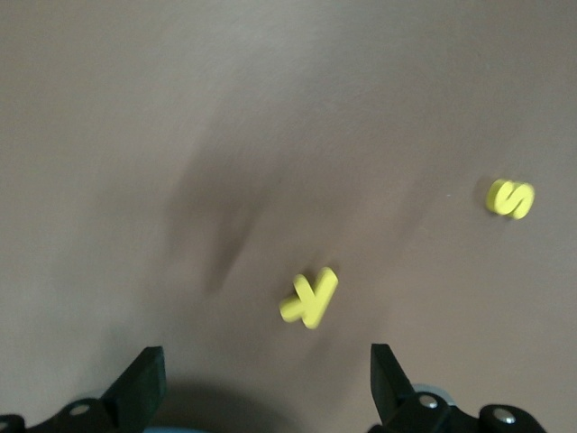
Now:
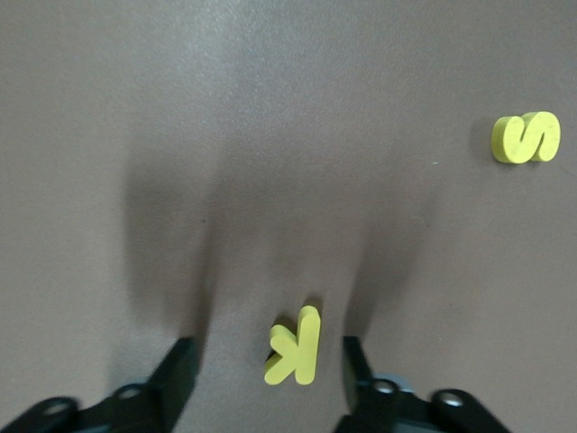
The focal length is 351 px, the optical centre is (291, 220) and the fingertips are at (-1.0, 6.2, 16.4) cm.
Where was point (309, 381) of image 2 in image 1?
[314, 325]
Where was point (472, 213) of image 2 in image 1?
[461, 239]
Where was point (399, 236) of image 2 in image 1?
[408, 239]
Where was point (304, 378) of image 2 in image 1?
[310, 321]
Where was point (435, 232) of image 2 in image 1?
[434, 243]
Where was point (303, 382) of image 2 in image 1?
[308, 325]
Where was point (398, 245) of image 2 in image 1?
[406, 245]
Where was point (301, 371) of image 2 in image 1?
[310, 316]
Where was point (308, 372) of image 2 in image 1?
[315, 318]
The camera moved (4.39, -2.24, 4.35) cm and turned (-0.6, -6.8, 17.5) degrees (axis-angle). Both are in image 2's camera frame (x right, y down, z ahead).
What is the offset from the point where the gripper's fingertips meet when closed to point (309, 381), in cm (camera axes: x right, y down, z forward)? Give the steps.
Match in image 1: (314, 325)
Lens distortion: small
Without the rotation = (314, 325) rotated by (0.6, 6.8, -17.5) degrees = (386, 305)
Disparity in x = 386 - 309 = 77 px
Pixels from centre = 386 - 291 = 95 px
Depth = (focal length * move right - pixels from centre * move ahead) / disparity = (351 * 4.39 - 95 * 4.35) / 77 = (1540.89 - 413.25) / 77 = 1127.64 / 77 = 14.6 cm
Right of the camera = (x - centre x) * depth / focal length = (309 - 291) * 14.6 / 351 = 0.7 cm
Down from the camera = (y - centre y) * depth / focal length = (381 - 220) * 14.6 / 351 = 6.7 cm
Offset = (right, down, depth) - fingertips = (0.7, 6.7, 14.6) - (-1.0, 6.2, 16.4) = (1.7, 0.5, -1.8) cm
Between the fingers? yes
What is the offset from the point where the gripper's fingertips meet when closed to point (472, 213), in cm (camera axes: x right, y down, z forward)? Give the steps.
Match in image 1: (461, 239)
Lens distortion: small
Without the rotation = (461, 239) rotated by (0.6, 6.8, -17.5) degrees = (512, 174)
Disparity in x = 512 - 472 = 40 px
Pixels from centre = 512 - 291 = 221 px
Depth = (focal length * move right - pixels from centre * move ahead) / disparity = (351 * 4.39 - 221 * 4.35) / 40 = (1540.89 - 961.35) / 40 = 579.54 / 40 = 14.5 cm
Right of the camera = (x - centre x) * depth / focal length = (472 - 291) * 14.5 / 351 = 7.5 cm
Down from the camera = (y - centre y) * depth / focal length = (213 - 220) * 14.5 / 351 = -0.3 cm
Offset = (right, down, depth) - fingertips = (7.5, -0.3, 14.5) - (-1.0, 6.2, 16.4) = (8.5, -6.5, -1.9) cm
Between the fingers? no
